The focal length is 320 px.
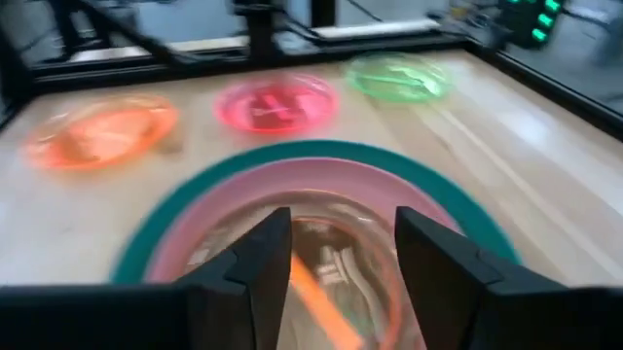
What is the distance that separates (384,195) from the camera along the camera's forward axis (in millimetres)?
242

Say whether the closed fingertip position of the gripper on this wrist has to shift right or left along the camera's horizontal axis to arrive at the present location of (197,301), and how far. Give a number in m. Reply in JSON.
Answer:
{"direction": "left", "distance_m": 0.024}

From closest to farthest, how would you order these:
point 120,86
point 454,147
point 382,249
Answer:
point 382,249 < point 454,147 < point 120,86

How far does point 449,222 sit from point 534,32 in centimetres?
357.0

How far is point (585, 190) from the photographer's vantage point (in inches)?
11.39

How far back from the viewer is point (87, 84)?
0.47 meters

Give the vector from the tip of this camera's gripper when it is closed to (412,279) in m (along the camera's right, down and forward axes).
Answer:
(0.018, 0.011, -0.019)

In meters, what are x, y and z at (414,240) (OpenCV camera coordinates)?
(0.029, 0.018, 0.089)

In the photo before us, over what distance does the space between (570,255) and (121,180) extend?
0.40 metres

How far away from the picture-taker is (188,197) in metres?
0.24

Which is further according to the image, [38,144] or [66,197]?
[38,144]

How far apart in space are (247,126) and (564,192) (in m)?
0.33

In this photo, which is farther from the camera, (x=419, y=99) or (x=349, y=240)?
(x=419, y=99)

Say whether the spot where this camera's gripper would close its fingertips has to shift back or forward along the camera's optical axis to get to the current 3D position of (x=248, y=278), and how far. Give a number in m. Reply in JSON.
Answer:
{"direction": "back", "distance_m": 0.048}

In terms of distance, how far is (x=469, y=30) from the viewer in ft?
1.90

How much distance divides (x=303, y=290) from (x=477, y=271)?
155 millimetres

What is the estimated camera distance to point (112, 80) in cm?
47.7

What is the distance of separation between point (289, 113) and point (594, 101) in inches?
14.56

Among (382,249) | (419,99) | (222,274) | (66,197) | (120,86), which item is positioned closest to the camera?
(222,274)

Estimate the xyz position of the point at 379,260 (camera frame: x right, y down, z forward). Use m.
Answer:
(0.044, 0.055, 0.209)

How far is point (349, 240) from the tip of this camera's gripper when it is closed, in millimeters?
123

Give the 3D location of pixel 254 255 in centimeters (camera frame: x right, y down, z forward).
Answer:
(-1.3, 1.8, 7.1)

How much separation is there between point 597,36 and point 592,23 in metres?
0.14

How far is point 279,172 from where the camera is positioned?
0.26 m

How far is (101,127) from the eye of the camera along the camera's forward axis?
387mm

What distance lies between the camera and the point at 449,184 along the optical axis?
0.24 m

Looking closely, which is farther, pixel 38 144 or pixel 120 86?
pixel 120 86
